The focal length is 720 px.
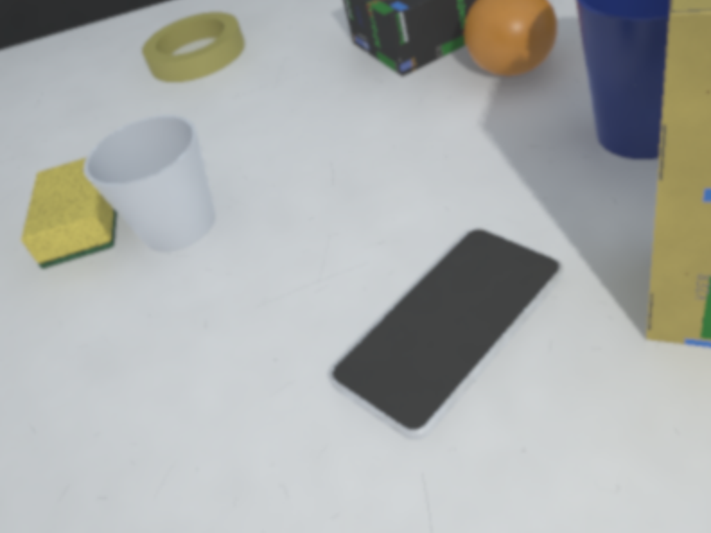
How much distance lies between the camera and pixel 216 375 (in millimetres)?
447

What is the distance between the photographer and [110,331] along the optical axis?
0.496 m

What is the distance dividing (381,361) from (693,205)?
18.6 cm

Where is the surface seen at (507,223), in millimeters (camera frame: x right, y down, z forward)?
(102, -29, 485)

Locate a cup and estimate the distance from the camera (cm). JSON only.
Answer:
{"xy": [164, 196], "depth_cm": 49.8}

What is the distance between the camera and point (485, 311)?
16.76 inches

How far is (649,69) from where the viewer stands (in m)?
0.439

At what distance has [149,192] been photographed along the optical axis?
0.491 m

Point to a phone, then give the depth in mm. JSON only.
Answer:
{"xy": [446, 331], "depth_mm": 422}

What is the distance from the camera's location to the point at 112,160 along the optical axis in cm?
53.7

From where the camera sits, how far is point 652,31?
0.417 metres

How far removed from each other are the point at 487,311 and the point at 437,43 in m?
0.317

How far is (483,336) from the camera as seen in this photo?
41.3 cm

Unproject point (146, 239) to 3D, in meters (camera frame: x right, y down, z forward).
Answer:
(-0.155, -0.020, 0.536)
